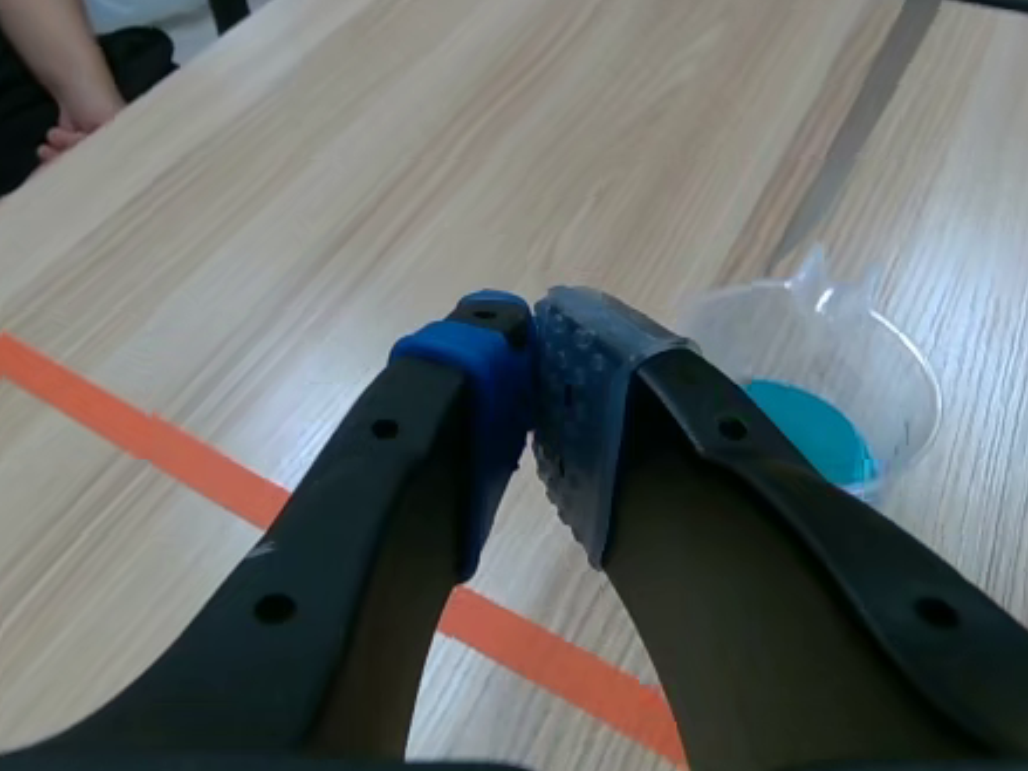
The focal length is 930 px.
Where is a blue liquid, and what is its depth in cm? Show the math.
Position in the image: (813, 425)
Opposite edges: (768, 379), (870, 482)
Apparent size = √((870 − 768)² + (482 − 379)²) = 145 px
True size ≈ 5.5 cm
Distance from the camera = focal length × true size / apparent size = 930 × 5.5 / 145 = 35.3 cm
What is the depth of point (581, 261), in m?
0.486
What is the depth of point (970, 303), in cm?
44.5
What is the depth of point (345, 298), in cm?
47.9
